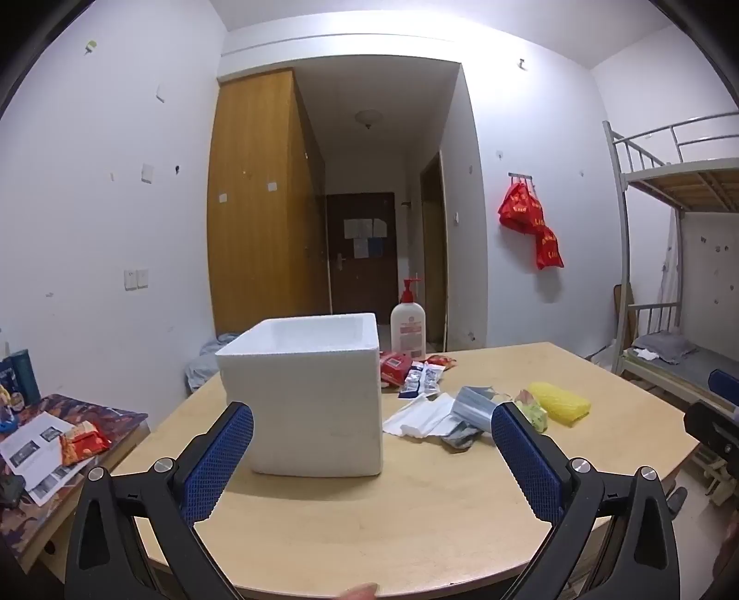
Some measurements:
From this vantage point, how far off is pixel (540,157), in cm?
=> 156.8
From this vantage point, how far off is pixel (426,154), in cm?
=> 275.1
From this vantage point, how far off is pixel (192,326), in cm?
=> 149.4
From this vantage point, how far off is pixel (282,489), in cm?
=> 27.7
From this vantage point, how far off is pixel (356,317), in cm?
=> 42.4
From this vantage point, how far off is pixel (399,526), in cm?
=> 22.3
